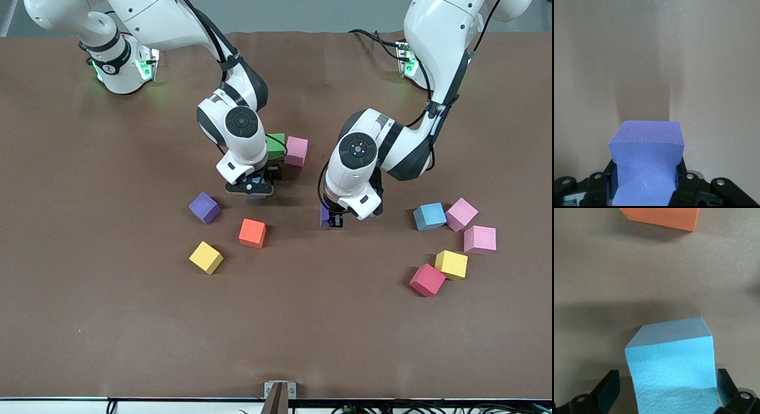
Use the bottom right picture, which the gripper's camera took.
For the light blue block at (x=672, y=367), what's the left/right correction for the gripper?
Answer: About 0.5cm right.
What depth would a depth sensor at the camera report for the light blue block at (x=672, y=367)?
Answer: About 11.2cm.
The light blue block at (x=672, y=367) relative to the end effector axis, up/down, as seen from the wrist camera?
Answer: Roughly 2.8cm up.
